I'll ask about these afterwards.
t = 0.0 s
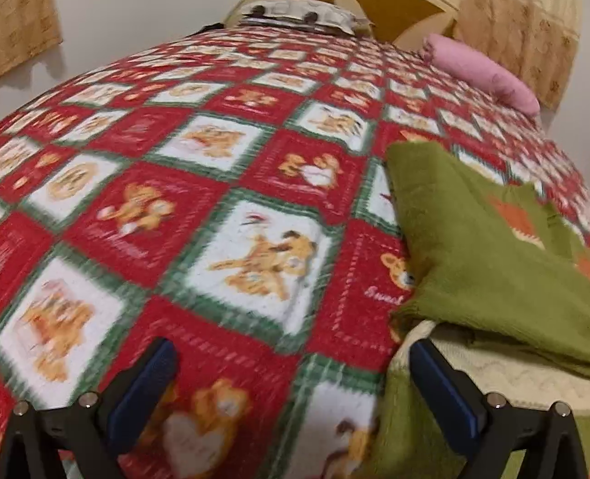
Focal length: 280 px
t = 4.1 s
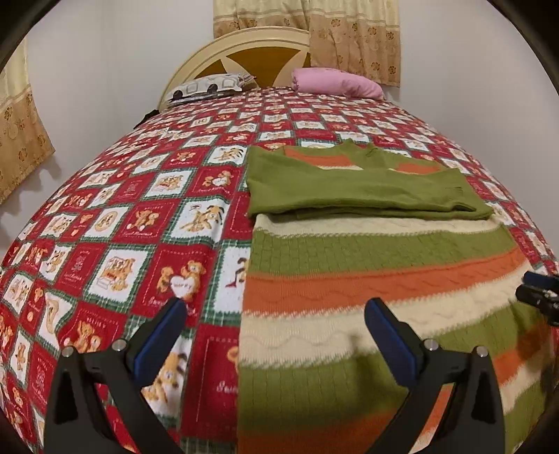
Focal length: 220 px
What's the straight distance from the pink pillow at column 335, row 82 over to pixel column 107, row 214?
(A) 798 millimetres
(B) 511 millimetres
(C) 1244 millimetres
(C) 1244 millimetres
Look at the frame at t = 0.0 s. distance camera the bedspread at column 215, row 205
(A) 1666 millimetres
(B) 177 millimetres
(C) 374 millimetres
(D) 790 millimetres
(B) 177 millimetres
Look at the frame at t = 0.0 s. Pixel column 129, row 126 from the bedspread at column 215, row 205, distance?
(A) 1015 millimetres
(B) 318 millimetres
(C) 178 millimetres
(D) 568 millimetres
(C) 178 millimetres
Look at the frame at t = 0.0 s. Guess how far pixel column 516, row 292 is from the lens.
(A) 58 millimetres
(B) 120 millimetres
(B) 120 millimetres
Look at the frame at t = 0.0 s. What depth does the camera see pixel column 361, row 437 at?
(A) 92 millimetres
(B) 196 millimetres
(A) 92 millimetres
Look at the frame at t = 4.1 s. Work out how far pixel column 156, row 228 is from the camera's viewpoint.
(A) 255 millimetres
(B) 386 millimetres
(A) 255 millimetres
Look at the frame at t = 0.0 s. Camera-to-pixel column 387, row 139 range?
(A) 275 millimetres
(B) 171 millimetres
(A) 275 millimetres
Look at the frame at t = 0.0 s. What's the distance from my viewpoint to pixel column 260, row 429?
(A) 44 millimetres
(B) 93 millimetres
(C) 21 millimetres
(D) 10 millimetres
(B) 93 millimetres
